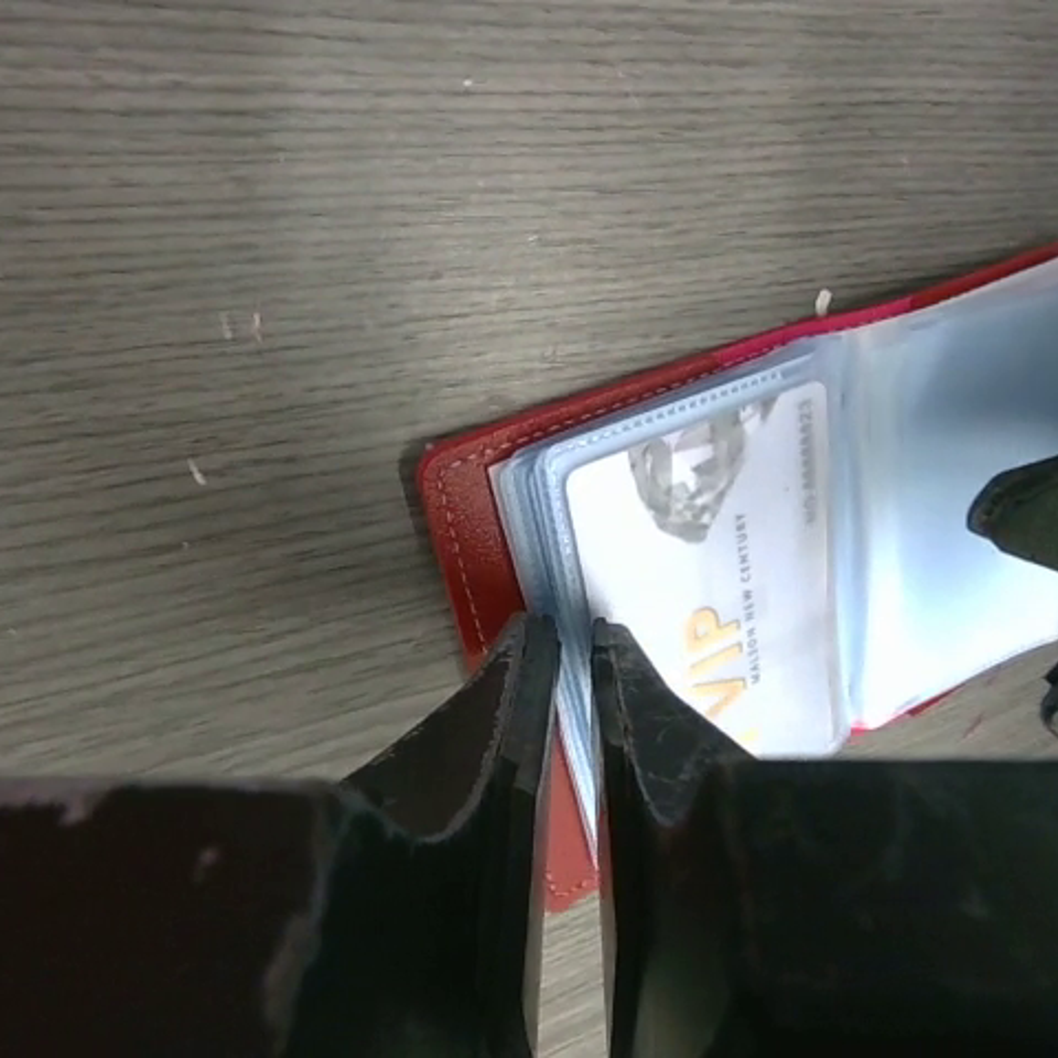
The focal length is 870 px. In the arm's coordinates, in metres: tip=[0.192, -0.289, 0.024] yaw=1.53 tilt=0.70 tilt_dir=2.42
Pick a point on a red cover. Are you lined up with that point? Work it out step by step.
Red cover: at (470, 545)
Spot straight below the gripper: (540, 614)
Offset right in the picture ≈ -0.014 m
Offset up in the picture ≈ 0.016 m
Picture right, in the arm's axes = (cos(yaw), sin(yaw)) = (cos(1.53), sin(1.53)) = (0.041, 0.999)
Picture up, in the arm's axes = (-sin(yaw), cos(yaw)) = (-0.999, 0.041)
Move = offset right × picture right + offset up × picture up = -0.014 × (0.041, 0.999) + 0.016 × (-0.999, 0.041) = (-0.017, -0.013) m
Goal = tip + move = (0.192, -0.289) + (-0.017, -0.013) = (0.175, -0.302) m
Distance to move = √((-0.017)² + (-0.013)²) = 0.021 m
Lined up (within 0.02 m)? 0.021 ≥ 0.02, so no
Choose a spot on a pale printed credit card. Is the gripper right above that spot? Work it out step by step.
Pale printed credit card: at (697, 523)
Spot straight below the gripper: (540, 614)
Offset right in the picture ≈ 0.026 m
Offset up in the picture ≈ 0.017 m
Picture right, in the arm's axes = (cos(yaw), sin(yaw)) = (cos(1.53), sin(1.53)) = (0.041, 0.999)
Picture up, in the arm's axes = (-sin(yaw), cos(yaw)) = (-0.999, 0.041)
Move = offset right × picture right + offset up × picture up = 0.026 × (0.041, 0.999) + 0.017 × (-0.999, 0.041) = (-0.016, 0.027) m
Goal = tip + move = (0.192, -0.289) + (-0.016, 0.027) = (0.176, -0.262) m
Distance to move = √((-0.016)² + 0.027²) = 0.031 m
Lined up (within 0.02 m)? 0.031 ≥ 0.02, so no
